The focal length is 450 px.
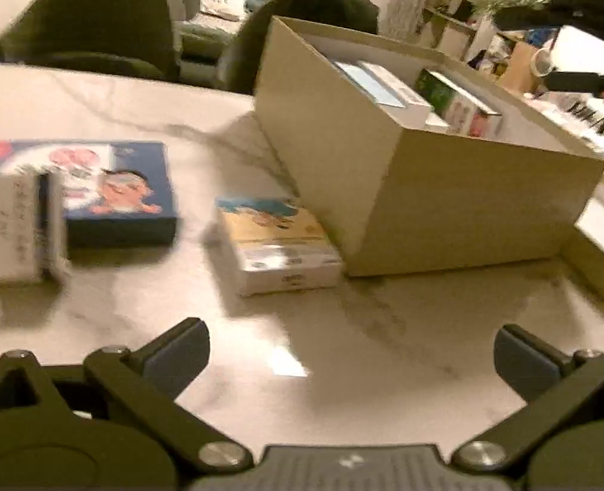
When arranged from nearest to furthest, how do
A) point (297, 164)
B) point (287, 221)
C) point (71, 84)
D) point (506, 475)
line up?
point (506, 475) < point (287, 221) < point (297, 164) < point (71, 84)

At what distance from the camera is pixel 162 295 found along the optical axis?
9.79 inches

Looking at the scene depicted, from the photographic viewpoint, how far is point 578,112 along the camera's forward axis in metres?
2.352

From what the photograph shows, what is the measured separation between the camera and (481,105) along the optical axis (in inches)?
17.02

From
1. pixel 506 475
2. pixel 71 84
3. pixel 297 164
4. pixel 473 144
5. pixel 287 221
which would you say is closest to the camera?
pixel 506 475

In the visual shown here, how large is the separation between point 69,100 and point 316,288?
34.4 centimetres

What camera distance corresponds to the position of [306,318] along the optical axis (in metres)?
0.262

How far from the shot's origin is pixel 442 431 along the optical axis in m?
0.213

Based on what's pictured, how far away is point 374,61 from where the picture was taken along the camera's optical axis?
48.3 cm

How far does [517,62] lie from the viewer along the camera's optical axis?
2.736 metres

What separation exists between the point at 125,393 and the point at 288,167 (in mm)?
322

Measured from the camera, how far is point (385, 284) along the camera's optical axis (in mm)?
301

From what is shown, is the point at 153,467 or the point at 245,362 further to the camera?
the point at 245,362

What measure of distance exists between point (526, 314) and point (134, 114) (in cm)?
40.6

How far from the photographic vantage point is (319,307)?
271mm

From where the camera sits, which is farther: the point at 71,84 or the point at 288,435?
the point at 71,84

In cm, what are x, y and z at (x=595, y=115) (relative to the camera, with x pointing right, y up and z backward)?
(178.6, 78.7, -221.0)

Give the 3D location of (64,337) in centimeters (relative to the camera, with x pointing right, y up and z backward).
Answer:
(-12.5, -4.9, -20.6)

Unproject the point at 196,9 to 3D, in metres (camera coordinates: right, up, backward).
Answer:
(-0.661, 1.381, -2.334)

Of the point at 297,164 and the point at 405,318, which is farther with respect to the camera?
the point at 297,164

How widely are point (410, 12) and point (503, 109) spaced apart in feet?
14.991

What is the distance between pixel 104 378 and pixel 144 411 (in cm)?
1.5

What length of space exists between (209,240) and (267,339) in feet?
0.288
